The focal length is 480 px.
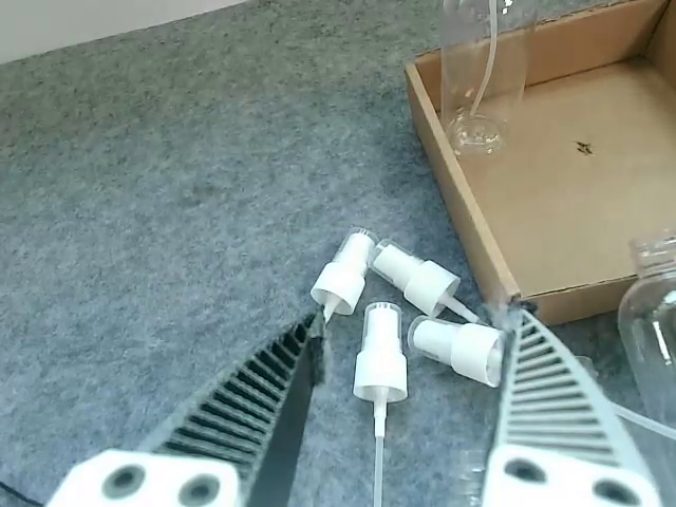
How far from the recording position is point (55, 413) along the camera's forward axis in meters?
0.237

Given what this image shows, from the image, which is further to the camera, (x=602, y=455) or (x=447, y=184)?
(x=447, y=184)

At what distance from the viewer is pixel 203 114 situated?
336 millimetres

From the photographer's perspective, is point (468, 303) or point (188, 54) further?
point (188, 54)

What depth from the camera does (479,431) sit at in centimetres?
19.9

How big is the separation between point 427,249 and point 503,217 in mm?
43

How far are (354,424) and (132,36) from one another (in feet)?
1.211

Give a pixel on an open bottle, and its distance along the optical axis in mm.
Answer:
(655, 306), 163 mm

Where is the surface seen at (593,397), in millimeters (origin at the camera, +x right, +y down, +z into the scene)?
(43, 24, 80)

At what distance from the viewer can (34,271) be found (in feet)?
0.945

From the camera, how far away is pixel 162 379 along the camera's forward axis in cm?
23.6

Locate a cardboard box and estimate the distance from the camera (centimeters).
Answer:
(465, 226), 22.3 centimeters

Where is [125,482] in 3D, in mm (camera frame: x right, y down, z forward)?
(-33, 36, 74)

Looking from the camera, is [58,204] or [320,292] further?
[58,204]

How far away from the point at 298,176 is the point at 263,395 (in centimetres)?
20.6

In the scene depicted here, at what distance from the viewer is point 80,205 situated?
0.310 meters

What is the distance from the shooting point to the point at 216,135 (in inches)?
12.67

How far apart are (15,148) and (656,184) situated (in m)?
0.418

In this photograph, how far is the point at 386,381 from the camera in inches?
7.76

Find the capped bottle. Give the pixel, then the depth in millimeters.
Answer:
(481, 74), 227 millimeters
